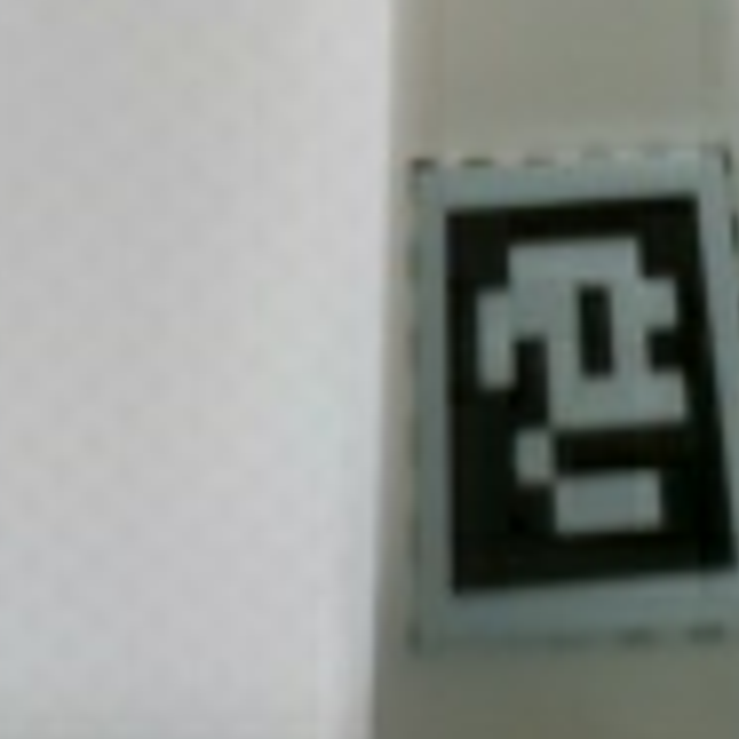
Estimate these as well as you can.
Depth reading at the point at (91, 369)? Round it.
9 inches
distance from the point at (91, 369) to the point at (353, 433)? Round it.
2 inches
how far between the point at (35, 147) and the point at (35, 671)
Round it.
2 inches
